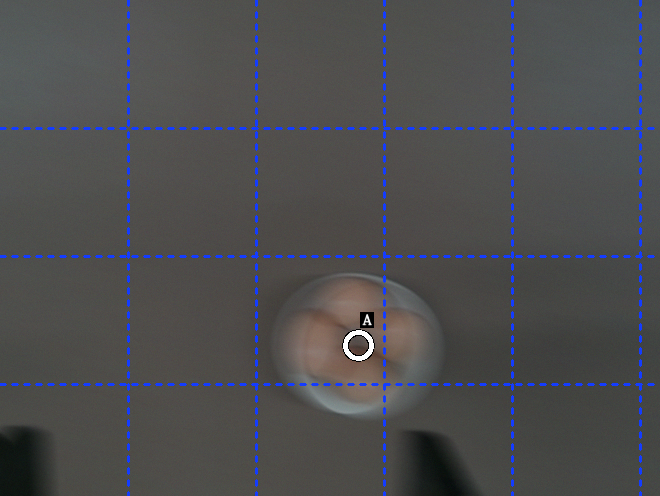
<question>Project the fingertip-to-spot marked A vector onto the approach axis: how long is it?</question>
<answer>approximately 0.361 m</answer>
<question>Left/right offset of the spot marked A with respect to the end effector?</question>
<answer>0.089 m to the right</answer>
